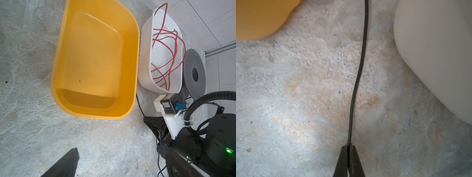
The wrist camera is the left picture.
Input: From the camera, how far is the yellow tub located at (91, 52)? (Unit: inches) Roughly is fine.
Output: approx. 10in
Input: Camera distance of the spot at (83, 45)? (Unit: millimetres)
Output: approx. 248mm
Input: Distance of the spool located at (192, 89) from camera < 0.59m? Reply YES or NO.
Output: YES
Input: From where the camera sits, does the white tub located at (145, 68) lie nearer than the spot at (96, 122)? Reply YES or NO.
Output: NO
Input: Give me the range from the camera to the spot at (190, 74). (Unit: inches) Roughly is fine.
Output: approx. 15in
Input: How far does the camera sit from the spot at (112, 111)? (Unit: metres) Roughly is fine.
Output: approx. 0.24m
